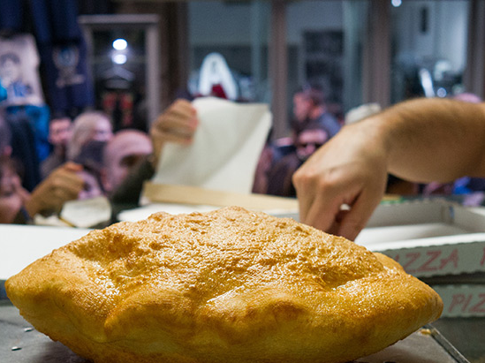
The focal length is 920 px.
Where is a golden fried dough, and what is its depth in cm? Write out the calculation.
Pixel: (222, 296)
Opposite edges: (10, 292), (441, 303)
Size in pixels = sqrt((441 - 10)^2 + (303 - 292)^2) = 431 px
Physical size: about 30.6 cm
Distance from the camera = focal length * physical size / size in pixels = 920 * 30.6 / 431 = 65.3 cm
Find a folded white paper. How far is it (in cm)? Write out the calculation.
Pixel: (218, 147)
Opposite edges: (160, 183), (269, 110)
Size in pixels = sqrt((269 - 160)^2 + (183 - 110)^2) = 131 px
Physical size: about 19.7 cm
Distance from the camera = focal length * physical size / size in pixels = 920 * 19.7 / 131 = 138.4 cm
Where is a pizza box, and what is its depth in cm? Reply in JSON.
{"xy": [459, 239], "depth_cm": 86.8}
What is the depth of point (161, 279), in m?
0.650
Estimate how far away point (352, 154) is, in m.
0.938
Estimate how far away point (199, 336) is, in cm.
63.4
